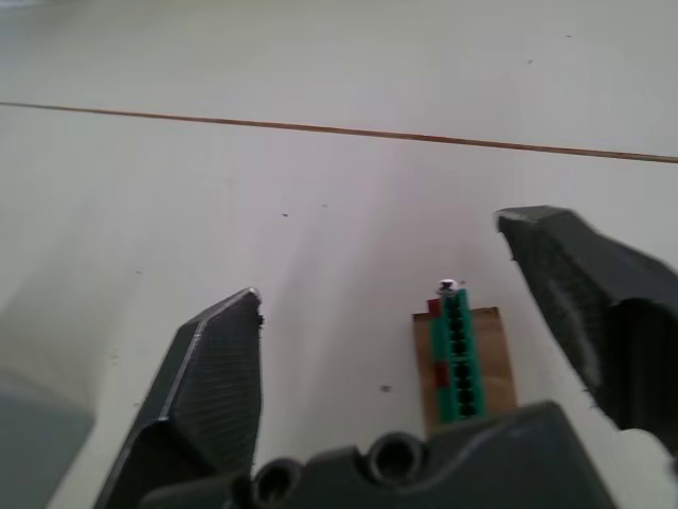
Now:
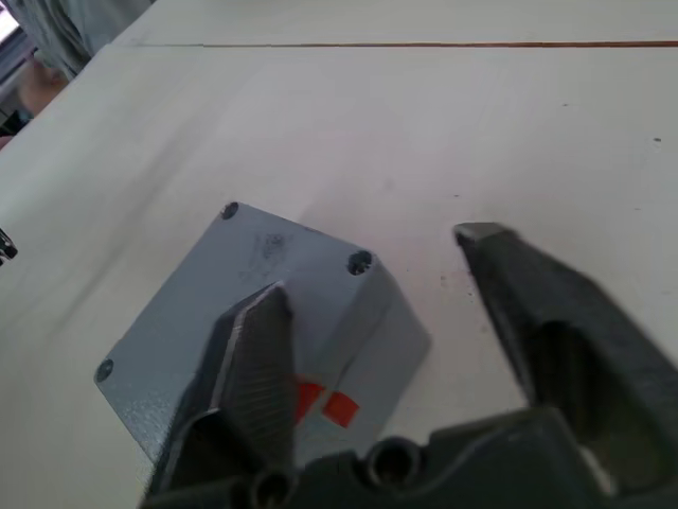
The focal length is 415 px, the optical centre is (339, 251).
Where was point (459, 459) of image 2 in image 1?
on the gripper
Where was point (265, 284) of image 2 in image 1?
moved
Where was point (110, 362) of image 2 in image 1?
out of view
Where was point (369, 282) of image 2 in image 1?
moved
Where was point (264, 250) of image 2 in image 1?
out of view
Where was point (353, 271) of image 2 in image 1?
moved
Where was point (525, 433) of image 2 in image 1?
on the gripper
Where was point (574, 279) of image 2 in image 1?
on the gripper
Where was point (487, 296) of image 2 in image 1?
on the gripper
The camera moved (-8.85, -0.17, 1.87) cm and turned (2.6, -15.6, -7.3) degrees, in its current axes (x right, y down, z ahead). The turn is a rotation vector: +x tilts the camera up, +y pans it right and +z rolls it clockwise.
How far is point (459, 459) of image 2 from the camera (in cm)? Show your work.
In image 1: it moves with the camera, so can't triangulate
Estimated depth ≈ 5.8 cm
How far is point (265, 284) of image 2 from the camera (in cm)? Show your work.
In image 1: it moved, so can't triangulate
Estimated depth ≈ 11.5 cm
